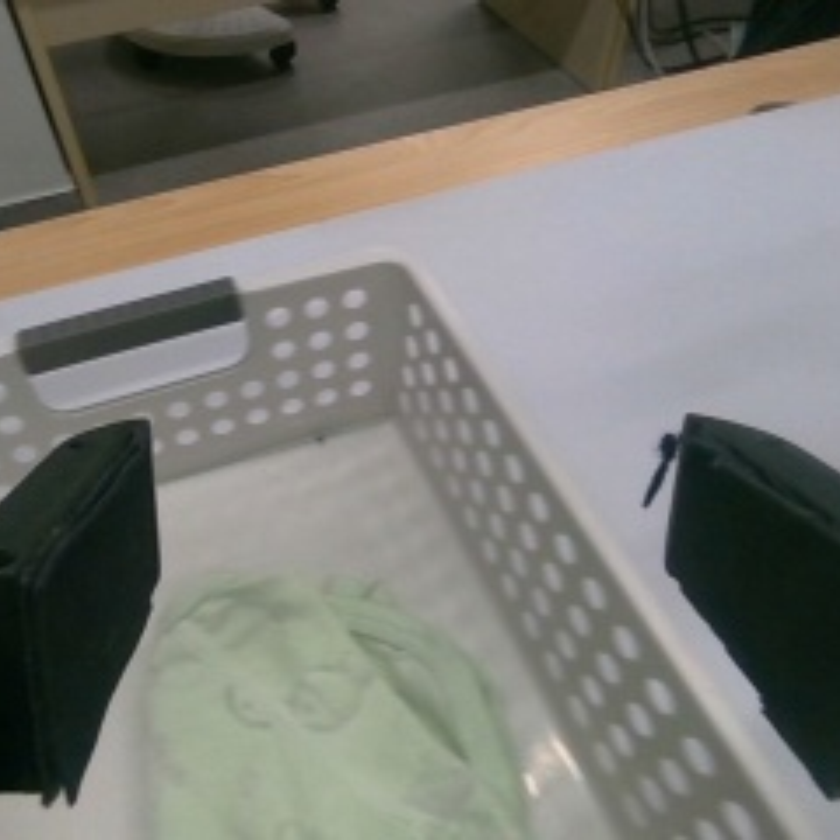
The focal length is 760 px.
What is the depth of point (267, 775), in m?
0.225
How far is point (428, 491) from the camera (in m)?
0.307
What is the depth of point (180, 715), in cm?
23.6
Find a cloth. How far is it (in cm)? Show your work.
Pixel: (330, 719)
Edges: (145, 708), (495, 708)
Apparent size = 495 - 145 = 350 px
Physical size ≈ 10.9 cm
Depth = focal length * physical size / apparent size = 760 * 10.9 / 350 = 23.7 cm
